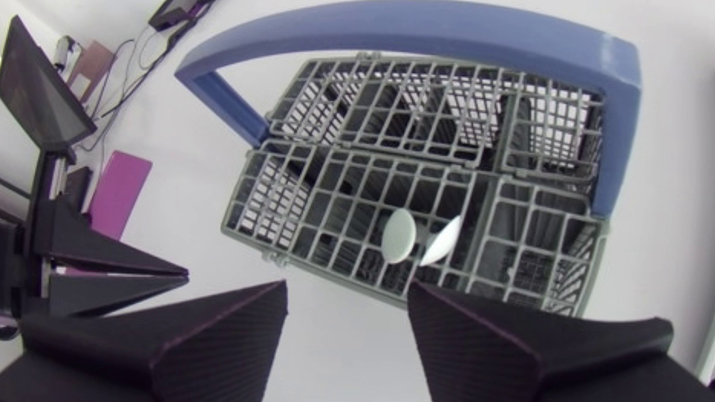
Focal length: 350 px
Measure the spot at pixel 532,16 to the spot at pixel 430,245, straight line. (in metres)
Best guess: 0.102 metres.

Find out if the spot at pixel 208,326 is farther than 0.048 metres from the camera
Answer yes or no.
yes

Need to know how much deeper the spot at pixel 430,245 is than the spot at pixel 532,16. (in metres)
Looks like 0.074 metres.

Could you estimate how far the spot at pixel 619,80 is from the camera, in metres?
Approximately 0.063 metres.

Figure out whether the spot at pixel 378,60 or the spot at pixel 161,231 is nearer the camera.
The spot at pixel 378,60 is nearer.

